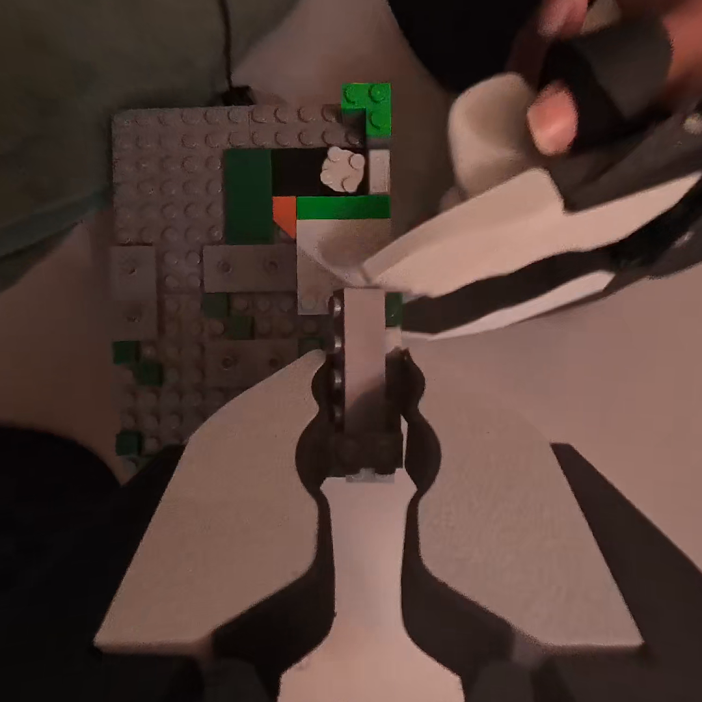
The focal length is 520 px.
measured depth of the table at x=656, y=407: 27.8 centimeters.
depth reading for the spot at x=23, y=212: 20.3 centimeters.
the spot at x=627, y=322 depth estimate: 28.0 centimeters.
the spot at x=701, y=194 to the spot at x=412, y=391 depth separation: 3.8 centimeters.
